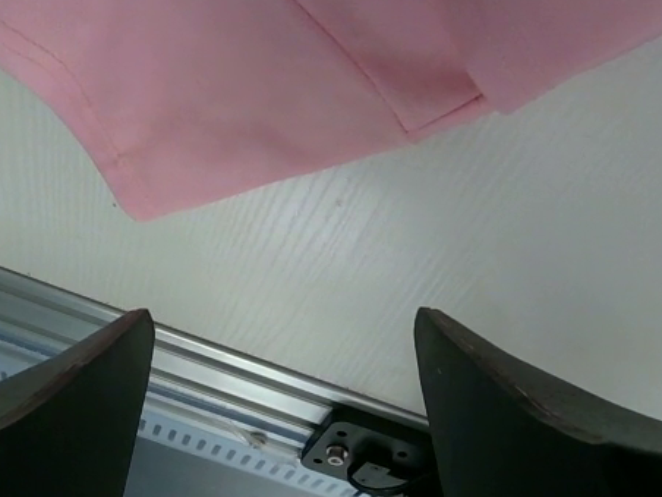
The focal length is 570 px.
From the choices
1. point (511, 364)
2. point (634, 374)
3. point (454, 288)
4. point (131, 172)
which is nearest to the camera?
point (511, 364)

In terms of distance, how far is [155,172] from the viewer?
0.782 ft

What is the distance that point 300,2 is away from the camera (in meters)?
0.185

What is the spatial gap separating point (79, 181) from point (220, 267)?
0.075m

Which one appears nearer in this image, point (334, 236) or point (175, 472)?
point (334, 236)

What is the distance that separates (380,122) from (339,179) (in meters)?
0.031

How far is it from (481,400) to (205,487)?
1.270ft

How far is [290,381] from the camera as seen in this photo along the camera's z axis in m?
0.331

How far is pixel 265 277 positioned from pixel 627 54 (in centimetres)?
17.0

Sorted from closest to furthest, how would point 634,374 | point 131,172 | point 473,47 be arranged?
point 473,47 → point 131,172 → point 634,374

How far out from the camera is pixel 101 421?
10.6 cm

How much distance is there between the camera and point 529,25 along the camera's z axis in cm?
18.3

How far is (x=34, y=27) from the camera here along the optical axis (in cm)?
19.9

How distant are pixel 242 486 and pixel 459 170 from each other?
12.19 inches

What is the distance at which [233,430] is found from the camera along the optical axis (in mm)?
368

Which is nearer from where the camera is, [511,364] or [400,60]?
[511,364]

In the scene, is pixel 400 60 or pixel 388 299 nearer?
pixel 400 60

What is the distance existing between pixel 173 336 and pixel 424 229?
0.157 meters

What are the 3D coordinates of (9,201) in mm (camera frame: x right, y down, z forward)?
(-154, -23, 262)

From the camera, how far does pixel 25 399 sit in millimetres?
83

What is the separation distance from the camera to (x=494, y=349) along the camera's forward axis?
0.375 feet

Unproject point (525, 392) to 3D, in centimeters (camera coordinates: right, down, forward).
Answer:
(3.0, 2.3, 9.2)

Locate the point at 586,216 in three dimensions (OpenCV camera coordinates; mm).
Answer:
(99, -13, 230)
